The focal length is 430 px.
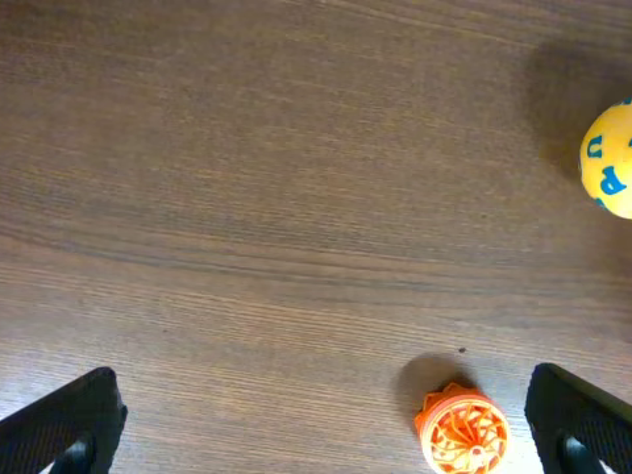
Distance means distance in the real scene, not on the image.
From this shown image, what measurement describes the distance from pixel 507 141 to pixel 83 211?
0.258 m

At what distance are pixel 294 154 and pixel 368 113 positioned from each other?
50 millimetres

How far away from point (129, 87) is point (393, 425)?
26.0cm

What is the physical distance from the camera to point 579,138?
0.837 ft

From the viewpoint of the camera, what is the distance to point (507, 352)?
0.864 ft

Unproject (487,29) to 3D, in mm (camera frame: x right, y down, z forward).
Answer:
(103, -124, 251)

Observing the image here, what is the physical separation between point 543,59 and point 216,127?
0.200 meters

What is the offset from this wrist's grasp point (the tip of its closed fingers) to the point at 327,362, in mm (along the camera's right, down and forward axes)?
(5, 44, 168)

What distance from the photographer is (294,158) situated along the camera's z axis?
255mm

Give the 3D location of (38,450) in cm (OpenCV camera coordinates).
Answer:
(-4.5, 3.5, 7.0)

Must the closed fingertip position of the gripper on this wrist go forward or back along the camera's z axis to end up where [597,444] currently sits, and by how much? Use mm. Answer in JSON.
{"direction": "back", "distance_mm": 24}

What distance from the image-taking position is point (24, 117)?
25.3 centimetres

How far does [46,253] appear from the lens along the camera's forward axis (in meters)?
0.258

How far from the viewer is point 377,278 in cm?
26.0

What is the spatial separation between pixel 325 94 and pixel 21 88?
177 millimetres

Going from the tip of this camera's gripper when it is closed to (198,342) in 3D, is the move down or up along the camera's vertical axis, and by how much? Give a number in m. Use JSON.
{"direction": "down", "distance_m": 0.031}

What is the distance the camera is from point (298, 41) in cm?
25.1

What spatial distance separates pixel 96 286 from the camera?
25.9 centimetres

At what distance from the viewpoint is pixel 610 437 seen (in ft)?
0.222

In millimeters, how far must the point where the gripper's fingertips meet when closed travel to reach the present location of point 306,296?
166

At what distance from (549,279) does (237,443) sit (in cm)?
21.9

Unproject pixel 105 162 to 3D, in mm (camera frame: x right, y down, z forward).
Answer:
(-124, -44, 255)
